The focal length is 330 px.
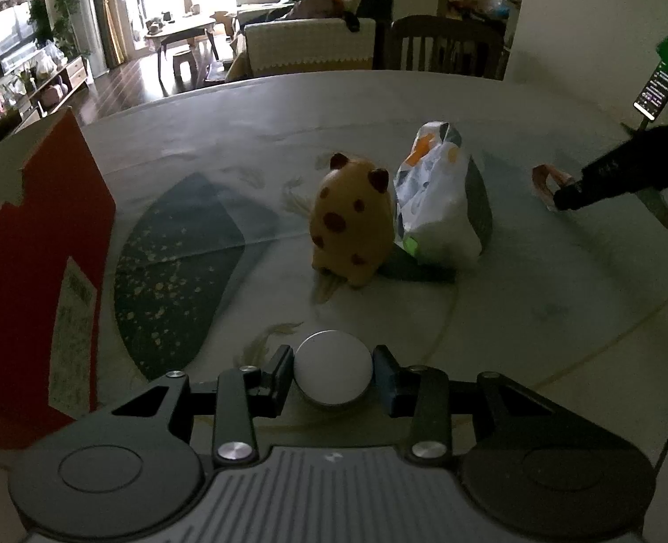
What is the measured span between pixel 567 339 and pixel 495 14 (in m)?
3.961

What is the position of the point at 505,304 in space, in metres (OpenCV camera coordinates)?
(0.114, 0.021, 0.198)

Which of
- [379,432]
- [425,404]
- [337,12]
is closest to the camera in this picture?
[425,404]

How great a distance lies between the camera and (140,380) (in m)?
0.161

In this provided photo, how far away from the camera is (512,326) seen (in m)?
0.188

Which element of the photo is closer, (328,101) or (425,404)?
(425,404)

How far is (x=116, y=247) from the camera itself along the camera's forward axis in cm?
22.2

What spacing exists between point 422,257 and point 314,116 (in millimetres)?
225

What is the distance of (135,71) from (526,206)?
4209 millimetres

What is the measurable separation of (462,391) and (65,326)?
0.645ft

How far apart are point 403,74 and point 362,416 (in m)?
0.482

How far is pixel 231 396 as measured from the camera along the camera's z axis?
0.086 m

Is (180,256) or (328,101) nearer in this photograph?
(180,256)

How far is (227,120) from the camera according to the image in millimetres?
337

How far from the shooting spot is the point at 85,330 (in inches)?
6.38

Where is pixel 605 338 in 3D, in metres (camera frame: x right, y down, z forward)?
(0.201, 0.049, 0.179)

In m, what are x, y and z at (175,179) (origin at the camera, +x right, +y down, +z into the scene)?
(-0.144, -0.084, 0.270)

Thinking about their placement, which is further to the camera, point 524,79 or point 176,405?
point 524,79

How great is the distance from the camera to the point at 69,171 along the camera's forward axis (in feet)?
0.541

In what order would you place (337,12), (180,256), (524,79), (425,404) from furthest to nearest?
1. (337,12)
2. (524,79)
3. (180,256)
4. (425,404)

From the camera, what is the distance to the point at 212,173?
0.274 meters

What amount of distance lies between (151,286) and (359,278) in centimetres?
13.9

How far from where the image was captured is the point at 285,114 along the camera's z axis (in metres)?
0.341
